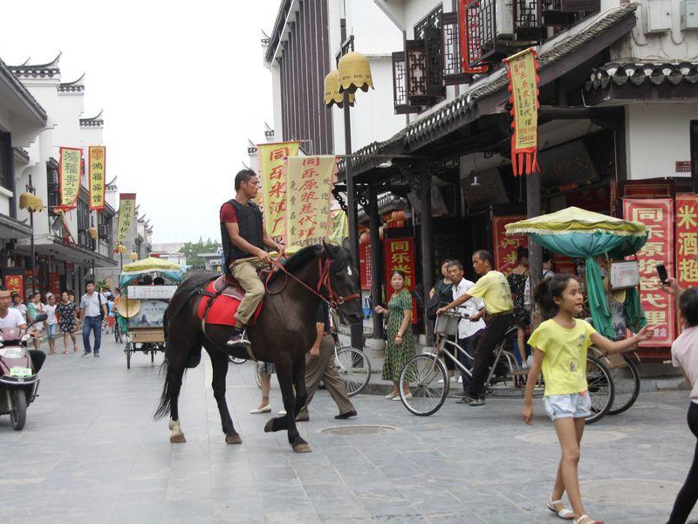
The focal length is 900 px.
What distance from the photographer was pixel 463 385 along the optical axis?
474 inches

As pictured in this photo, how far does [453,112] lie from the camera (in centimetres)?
1349

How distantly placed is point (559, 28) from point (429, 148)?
321 centimetres

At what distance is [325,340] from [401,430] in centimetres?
185

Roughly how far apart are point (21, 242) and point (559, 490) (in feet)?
115

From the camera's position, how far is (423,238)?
17496mm

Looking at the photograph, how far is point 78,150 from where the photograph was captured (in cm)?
3763

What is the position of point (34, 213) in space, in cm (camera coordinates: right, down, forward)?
(-1383, -213, 3961)

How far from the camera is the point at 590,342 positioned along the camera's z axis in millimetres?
6185

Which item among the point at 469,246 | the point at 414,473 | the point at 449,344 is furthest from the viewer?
the point at 469,246

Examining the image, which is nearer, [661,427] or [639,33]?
[661,427]

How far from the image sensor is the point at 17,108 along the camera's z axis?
3225 centimetres

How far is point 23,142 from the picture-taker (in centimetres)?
3478

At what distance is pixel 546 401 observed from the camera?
19.6ft

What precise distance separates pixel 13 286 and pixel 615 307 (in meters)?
22.8

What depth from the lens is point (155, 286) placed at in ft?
68.1

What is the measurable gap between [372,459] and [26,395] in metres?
5.01

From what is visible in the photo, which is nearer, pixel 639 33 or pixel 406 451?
pixel 406 451

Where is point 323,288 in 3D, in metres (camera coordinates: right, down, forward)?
(-0.26, 0.27, 9.08)

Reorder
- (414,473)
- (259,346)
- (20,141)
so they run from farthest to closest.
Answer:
1. (20,141)
2. (259,346)
3. (414,473)

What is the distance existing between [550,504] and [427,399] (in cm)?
511

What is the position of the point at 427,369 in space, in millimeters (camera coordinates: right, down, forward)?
(994, 1356, 11375)

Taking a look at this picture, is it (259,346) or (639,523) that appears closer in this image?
(639,523)
